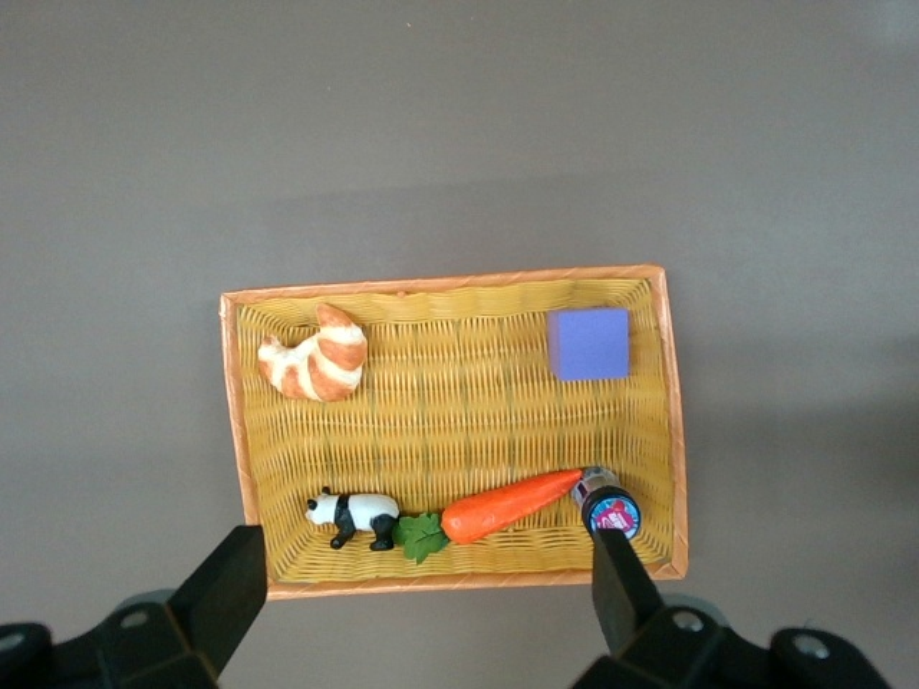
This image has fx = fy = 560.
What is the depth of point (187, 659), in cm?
8.8
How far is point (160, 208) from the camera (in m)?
0.55
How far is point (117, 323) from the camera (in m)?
0.56
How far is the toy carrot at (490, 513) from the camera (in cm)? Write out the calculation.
True size: about 17.4 cm
Opposite edges: (398, 543), (570, 489)
Apparent size = sqrt((570 - 398)^2 + (543 - 489)^2) = 180 px
Depth = focal length * true size / apparent size = 560 * 17.4 / 180 = 54.1 cm
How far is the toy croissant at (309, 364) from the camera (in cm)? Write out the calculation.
True size: about 9.7 cm
Opposite edges: (274, 386), (361, 333)
Apparent size = sqrt((361 - 274)^2 + (386 - 333)^2) = 102 px
Depth = focal length * true size / apparent size = 560 * 9.7 / 102 = 53.3 cm
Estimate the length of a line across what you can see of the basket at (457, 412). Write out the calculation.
True size: about 39.6 cm
Opposite edges: (235, 448), (681, 419)
Apparent size = sqrt((681 - 235)^2 + (448 - 419)^2) = 447 px
